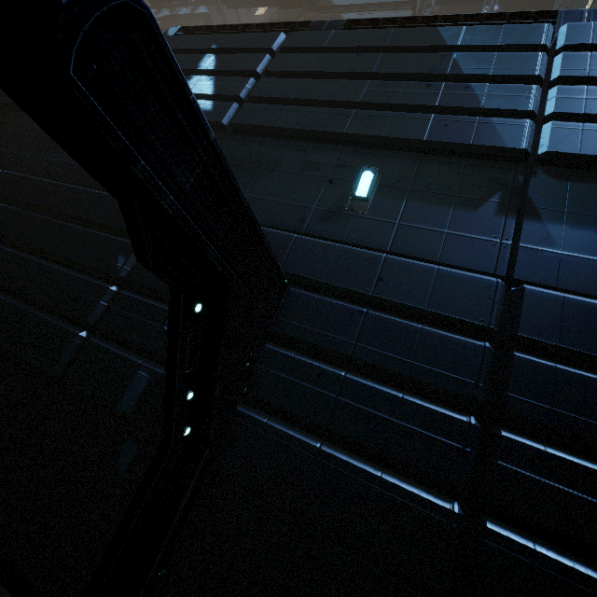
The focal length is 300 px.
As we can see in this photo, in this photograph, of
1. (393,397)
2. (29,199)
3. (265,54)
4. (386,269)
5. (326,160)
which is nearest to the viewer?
(393,397)

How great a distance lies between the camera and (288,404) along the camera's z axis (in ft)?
12.8

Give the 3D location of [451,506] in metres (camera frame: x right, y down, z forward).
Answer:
(1.61, 2.20, 3.16)

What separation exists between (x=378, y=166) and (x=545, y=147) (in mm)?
2578

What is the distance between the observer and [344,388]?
3846mm

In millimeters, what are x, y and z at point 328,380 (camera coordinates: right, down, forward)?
(399, 1075, 3932)

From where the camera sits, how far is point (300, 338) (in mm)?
4250

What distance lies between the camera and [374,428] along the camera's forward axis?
3586 millimetres

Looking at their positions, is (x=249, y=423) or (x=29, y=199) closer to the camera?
(x=249, y=423)

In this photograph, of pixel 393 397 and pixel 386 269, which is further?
pixel 386 269

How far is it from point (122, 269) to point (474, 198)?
6.26m

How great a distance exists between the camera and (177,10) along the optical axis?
3847cm

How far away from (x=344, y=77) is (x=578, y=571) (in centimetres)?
855

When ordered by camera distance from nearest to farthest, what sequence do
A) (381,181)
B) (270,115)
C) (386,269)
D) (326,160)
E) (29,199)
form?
(386,269), (381,181), (326,160), (270,115), (29,199)

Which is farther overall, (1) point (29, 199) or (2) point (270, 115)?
(1) point (29, 199)

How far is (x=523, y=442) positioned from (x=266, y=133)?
685 cm

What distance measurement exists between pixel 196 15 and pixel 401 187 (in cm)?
4857

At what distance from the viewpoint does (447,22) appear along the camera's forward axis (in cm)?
747

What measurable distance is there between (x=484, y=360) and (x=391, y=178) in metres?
3.45

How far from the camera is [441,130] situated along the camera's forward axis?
5332mm

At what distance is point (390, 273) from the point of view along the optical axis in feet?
14.4

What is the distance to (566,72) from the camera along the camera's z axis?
529 cm

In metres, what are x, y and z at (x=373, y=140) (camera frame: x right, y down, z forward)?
(1.42, -3.00, 5.66)
